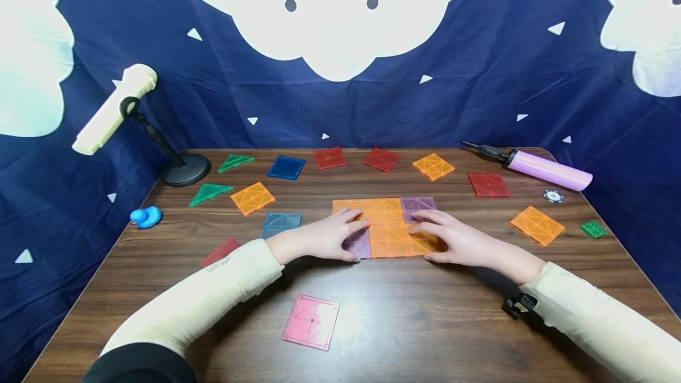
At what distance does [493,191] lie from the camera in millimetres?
581

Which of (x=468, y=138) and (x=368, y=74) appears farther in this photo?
(x=468, y=138)

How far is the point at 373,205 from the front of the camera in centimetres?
55.3

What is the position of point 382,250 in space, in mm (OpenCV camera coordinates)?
(64, 127, 484)

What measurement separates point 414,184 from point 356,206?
0.159m

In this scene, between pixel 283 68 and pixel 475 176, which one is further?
pixel 475 176

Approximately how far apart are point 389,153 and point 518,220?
0.339m

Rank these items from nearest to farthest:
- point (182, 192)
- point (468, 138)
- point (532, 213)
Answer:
point (532, 213), point (182, 192), point (468, 138)

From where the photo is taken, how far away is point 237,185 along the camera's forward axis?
59.9 cm

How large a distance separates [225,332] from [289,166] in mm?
400

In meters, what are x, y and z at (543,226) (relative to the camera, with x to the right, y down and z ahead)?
(0.396, 0.081, 0.510)

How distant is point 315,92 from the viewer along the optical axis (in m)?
0.535

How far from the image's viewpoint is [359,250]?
1.586 ft

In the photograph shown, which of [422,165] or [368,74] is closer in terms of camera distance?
[368,74]

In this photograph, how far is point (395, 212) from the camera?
541mm

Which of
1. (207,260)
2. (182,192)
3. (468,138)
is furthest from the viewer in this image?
(468,138)

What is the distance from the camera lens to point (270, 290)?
1.471ft

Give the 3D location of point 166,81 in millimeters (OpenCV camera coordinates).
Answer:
(-383, -252, 522)

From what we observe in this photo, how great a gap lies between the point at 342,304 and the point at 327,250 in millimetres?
108

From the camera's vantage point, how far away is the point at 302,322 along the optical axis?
1.324 feet

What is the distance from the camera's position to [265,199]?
56.6 cm

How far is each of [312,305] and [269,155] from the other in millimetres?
435

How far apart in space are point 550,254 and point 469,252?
219 millimetres
